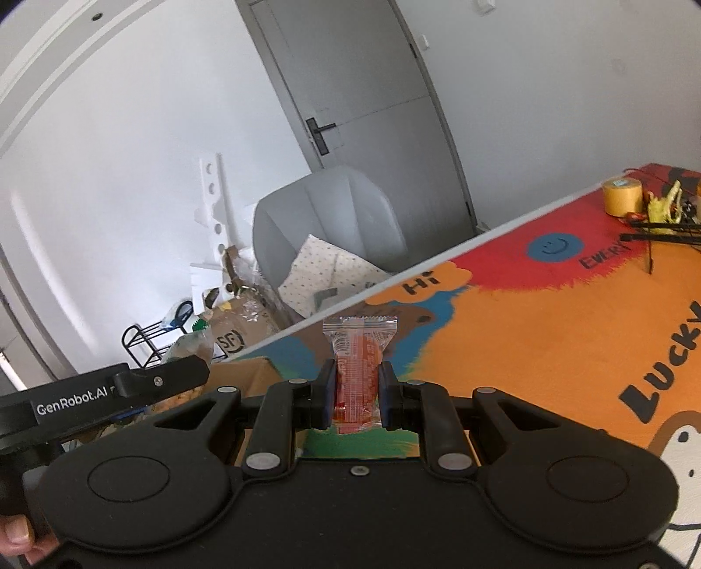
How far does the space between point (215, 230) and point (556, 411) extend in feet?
6.060

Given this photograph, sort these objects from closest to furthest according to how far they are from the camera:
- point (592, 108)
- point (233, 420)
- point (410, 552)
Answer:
point (410, 552) < point (233, 420) < point (592, 108)

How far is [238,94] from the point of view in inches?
59.21

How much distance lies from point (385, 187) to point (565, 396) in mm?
1793

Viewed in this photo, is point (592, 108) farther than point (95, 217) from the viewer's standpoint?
No

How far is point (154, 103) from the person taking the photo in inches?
55.05

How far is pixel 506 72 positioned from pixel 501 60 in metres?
0.057

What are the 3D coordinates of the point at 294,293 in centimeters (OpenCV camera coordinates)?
(-20.2, 1.5, 99.3)

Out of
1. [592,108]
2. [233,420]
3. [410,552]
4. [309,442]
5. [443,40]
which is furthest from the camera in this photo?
[443,40]

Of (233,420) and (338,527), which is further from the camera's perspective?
(233,420)

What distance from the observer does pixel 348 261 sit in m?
1.036

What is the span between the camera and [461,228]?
6.847 feet

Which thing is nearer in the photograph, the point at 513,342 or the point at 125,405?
the point at 125,405

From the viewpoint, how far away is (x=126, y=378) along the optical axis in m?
0.108

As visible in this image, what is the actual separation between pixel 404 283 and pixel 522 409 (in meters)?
0.442

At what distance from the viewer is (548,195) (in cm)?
117.7

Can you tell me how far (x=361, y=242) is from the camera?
1.080 metres

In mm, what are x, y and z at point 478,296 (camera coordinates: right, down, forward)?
(155, 10, 413)

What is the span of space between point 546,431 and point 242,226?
1.897m

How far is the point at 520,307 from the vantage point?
0.359 meters

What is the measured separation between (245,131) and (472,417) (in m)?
1.896

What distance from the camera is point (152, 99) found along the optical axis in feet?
4.541

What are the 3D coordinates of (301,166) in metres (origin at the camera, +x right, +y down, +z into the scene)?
(-0.331, -0.691, 1.745)
